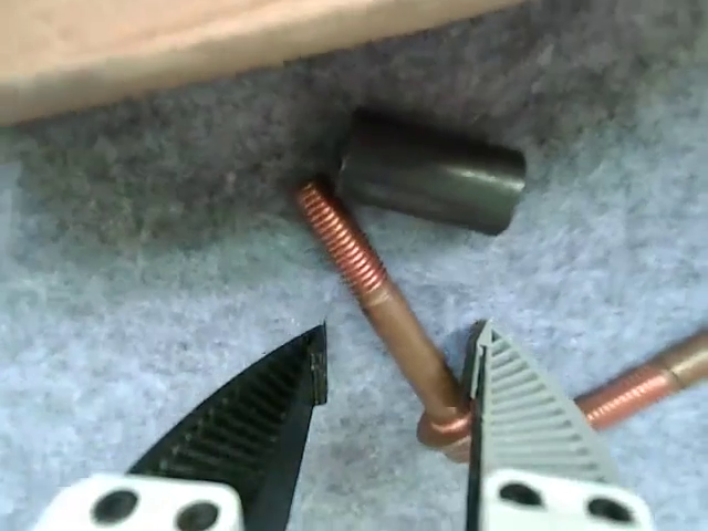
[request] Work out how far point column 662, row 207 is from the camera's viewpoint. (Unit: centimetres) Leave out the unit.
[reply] 10
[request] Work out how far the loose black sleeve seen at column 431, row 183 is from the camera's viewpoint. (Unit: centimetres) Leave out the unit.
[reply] 8
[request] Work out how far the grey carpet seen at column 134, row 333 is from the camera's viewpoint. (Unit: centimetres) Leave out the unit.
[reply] 11
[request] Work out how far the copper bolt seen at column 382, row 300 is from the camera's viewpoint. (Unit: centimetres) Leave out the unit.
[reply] 10
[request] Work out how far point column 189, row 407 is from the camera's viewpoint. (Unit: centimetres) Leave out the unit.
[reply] 12
